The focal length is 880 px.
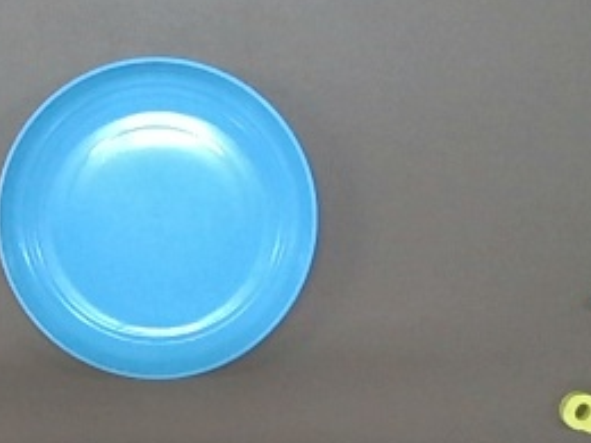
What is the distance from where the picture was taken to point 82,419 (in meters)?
0.559

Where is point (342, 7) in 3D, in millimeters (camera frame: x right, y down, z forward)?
(26, -131, 565)

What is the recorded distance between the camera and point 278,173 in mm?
554

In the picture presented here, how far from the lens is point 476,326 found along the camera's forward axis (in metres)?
0.593

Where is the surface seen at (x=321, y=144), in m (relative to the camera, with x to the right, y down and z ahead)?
(0.014, -0.048, 0.570)

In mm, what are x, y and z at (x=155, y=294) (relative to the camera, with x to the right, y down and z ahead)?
(-89, 46, 555)

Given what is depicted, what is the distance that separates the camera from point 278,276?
55.7 centimetres

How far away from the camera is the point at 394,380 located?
58.8 cm

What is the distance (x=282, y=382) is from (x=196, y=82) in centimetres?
20.0

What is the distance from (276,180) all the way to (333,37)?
95 millimetres

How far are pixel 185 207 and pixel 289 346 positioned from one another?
0.113 metres

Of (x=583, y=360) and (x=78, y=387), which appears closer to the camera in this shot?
(x=78, y=387)

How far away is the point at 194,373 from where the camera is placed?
543 millimetres

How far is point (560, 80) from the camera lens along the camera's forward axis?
1.928 feet

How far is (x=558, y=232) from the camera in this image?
596 millimetres

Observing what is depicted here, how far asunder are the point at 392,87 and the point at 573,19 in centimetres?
11.7

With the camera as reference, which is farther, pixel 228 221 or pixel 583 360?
pixel 583 360

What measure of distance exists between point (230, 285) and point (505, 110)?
0.665 ft

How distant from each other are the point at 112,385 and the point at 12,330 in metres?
0.074

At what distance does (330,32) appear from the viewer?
566mm

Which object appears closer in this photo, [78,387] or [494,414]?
[78,387]
